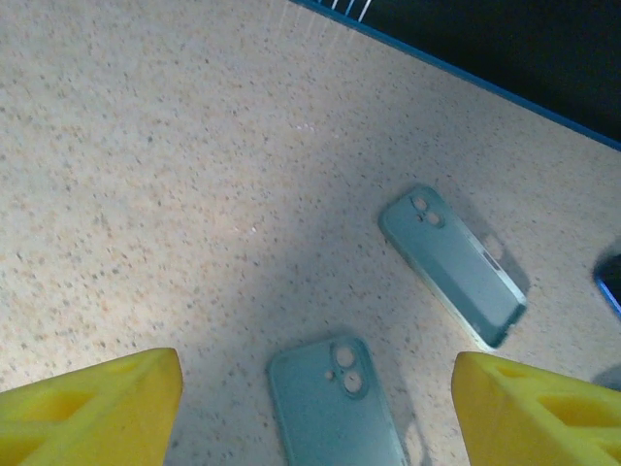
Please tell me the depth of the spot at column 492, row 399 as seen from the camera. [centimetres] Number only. 7.4
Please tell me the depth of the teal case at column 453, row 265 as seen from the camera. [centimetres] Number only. 34.4
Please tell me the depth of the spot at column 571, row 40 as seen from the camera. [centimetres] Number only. 46.0
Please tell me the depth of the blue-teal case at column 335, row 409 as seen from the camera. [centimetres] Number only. 25.3
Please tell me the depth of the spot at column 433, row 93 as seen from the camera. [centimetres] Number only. 44.7
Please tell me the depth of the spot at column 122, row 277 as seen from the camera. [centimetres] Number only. 24.8
